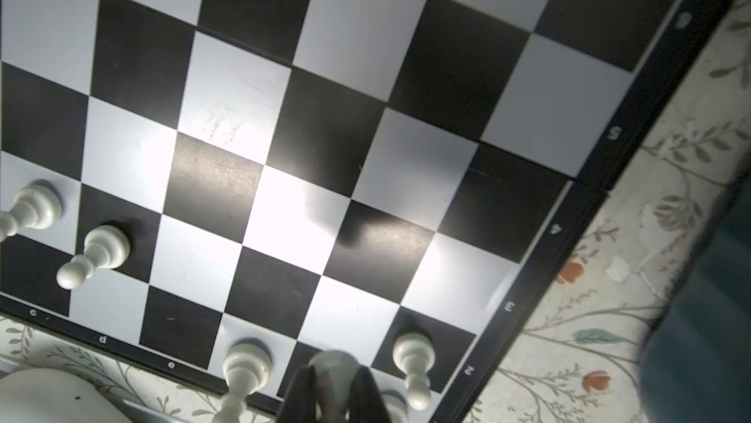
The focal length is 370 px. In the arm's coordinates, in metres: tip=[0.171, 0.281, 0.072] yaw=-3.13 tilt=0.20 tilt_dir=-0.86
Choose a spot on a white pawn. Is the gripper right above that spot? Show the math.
White pawn: pixel (105, 252)
Where the gripper would land: (331, 389)
Error right in the image: about -0.088 m
Error up in the image: about 0.010 m
Image right, in the arm's axes = (cos(yaw), sin(yaw)) = (cos(-3.13), sin(-3.13)) = (-1.000, -0.012)
Image up, in the arm's axes = (-sin(yaw), cos(yaw)) = (0.012, -1.000)
Move = error right * image right + error up * image up = -0.088 * (-1.000, -0.012) + 0.010 * (0.012, -1.000) = (0.088, -0.009) m
New position = tip + move = (0.171, 0.281) + (0.088, -0.009) = (0.259, 0.272) m
Length of the move = sqrt(0.088^2 + (-0.009)^2) = 0.088 m
Lined up (within 0.02 m)? 0.088 >= 0.02, so no
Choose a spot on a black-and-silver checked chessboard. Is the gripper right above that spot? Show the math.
Black-and-silver checked chessboard: pixel (334, 67)
Where the gripper would land: (331, 389)
Error right in the image: about -0.004 m
Error up in the image: about 0.072 m
Image right, in the arm's axes = (cos(yaw), sin(yaw)) = (cos(-3.13), sin(-3.13)) = (-1.000, -0.012)
Image up, in the arm's axes = (-sin(yaw), cos(yaw)) = (0.012, -1.000)
Move = error right * image right + error up * image up = -0.004 * (-1.000, -0.012) + 0.072 * (0.012, -1.000) = (0.005, -0.072) m
New position = tip + move = (0.171, 0.281) + (0.005, -0.072) = (0.176, 0.209) m
Length of the move = sqrt(0.005^2 + (-0.072)^2) = 0.072 m
Lined up (within 0.02 m)? 0.072 >= 0.02, so no
